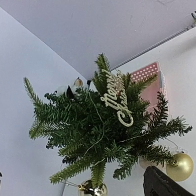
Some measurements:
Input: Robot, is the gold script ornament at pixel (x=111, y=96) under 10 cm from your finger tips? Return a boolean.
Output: False
